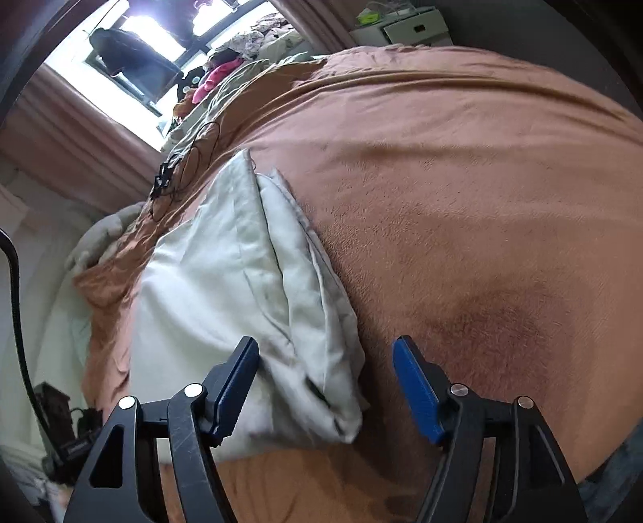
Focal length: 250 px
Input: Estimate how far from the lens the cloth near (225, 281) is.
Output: roughly 18.0 cm
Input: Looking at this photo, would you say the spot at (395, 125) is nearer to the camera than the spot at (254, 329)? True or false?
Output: false
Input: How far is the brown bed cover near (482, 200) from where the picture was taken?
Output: roughly 13.3 cm
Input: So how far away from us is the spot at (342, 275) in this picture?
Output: roughly 17.3 cm
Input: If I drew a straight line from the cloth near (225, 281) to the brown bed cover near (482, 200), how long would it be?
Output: roughly 19.3 cm
